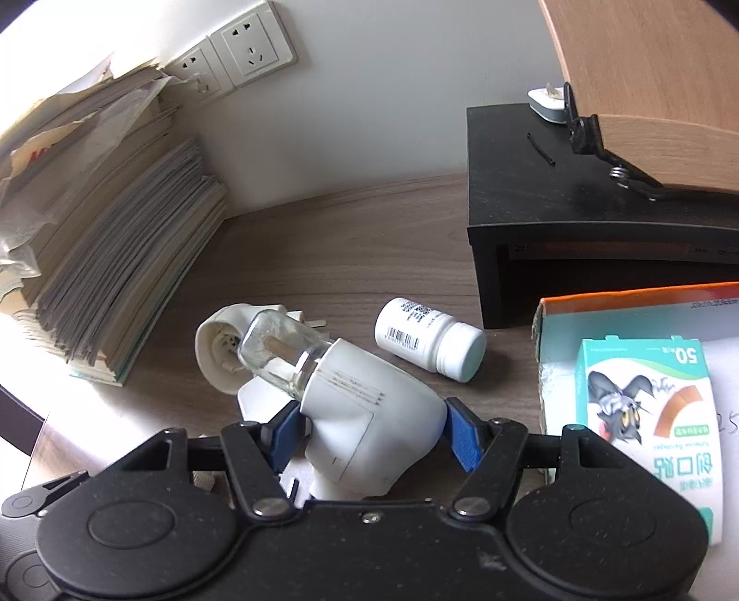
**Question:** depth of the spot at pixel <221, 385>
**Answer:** ~21.0 centimeters

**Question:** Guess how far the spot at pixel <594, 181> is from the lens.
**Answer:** ~14.3 centimeters

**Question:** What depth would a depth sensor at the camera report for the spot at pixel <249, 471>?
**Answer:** ~6.8 centimeters

